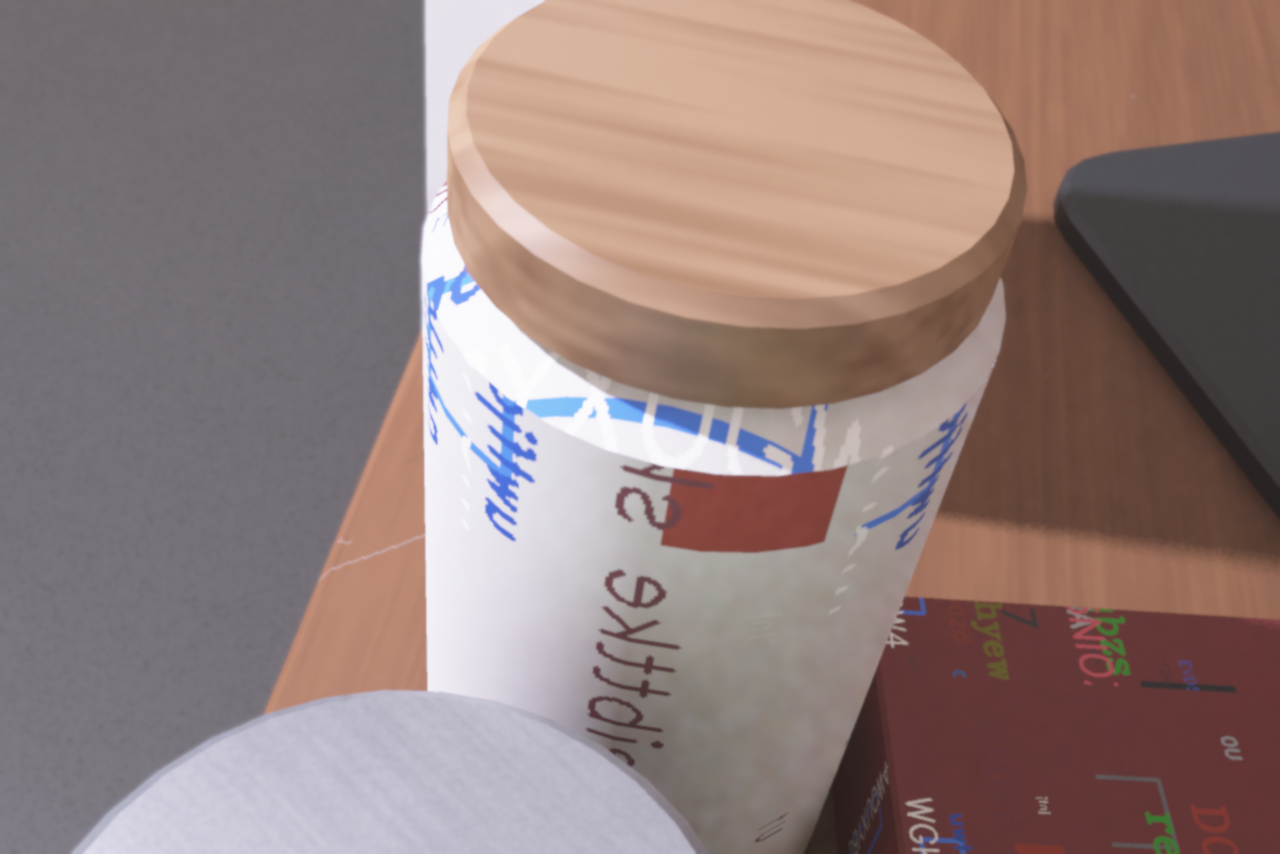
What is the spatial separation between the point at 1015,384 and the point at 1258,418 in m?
0.054

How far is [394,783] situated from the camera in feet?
0.486

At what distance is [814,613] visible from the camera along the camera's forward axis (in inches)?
6.71

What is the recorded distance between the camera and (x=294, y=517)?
107.3cm

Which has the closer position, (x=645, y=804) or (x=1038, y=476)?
(x=645, y=804)

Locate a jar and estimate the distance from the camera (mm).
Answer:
(702, 377), 142 mm

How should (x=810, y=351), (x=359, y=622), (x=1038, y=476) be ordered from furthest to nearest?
(x=1038, y=476) > (x=359, y=622) > (x=810, y=351)

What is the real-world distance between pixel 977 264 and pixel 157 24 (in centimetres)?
150.5

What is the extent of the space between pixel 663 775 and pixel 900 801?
1.85 inches

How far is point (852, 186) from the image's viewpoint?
0.492 ft

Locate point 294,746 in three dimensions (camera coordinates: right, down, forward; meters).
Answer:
(-0.036, 0.033, 0.150)

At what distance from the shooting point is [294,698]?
0.869ft

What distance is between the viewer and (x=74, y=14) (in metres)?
1.492

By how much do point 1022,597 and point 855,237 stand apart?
0.568ft

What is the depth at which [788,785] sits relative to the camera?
8.08 inches

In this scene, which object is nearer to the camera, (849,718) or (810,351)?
(810,351)

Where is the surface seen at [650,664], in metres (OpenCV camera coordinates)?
(0.001, 0.028, 0.173)

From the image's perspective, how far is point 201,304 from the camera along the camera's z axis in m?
1.218
